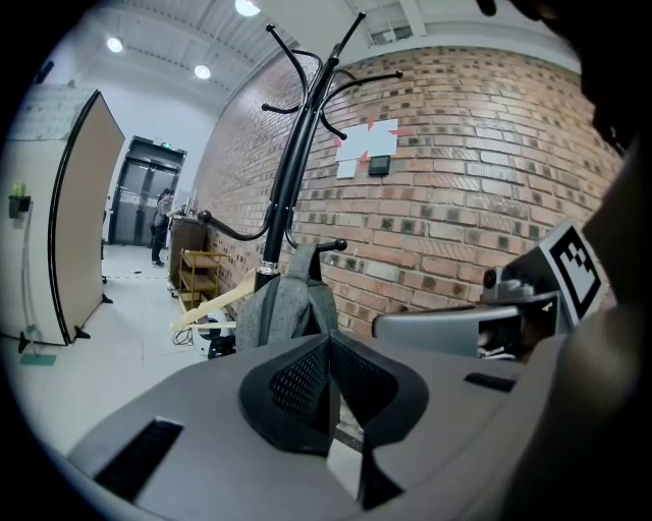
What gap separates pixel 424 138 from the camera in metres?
0.460

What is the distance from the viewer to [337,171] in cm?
67.7

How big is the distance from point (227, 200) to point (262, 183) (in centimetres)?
67.5

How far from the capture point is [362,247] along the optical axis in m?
0.599

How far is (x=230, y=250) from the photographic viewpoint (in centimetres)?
124.4

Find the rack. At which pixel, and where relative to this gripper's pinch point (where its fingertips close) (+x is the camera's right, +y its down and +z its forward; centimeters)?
(296, 154), offset (-7.0, -26.3, 16.0)

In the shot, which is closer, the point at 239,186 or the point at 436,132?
the point at 436,132

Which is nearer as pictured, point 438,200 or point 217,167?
point 438,200

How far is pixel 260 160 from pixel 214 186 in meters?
1.275

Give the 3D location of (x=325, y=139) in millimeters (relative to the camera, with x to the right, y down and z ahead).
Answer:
(-12, -662, 727)

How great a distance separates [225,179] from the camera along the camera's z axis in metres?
1.516

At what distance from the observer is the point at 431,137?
444 millimetres

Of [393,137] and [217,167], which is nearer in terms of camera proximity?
[393,137]

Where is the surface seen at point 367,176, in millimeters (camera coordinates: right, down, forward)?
(168, -349, 595)

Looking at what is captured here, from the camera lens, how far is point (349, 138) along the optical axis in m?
0.644

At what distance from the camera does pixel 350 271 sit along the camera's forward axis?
619 mm

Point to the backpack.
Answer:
[290, 305]

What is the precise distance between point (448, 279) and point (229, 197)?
1.832m

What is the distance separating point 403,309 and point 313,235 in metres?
0.512
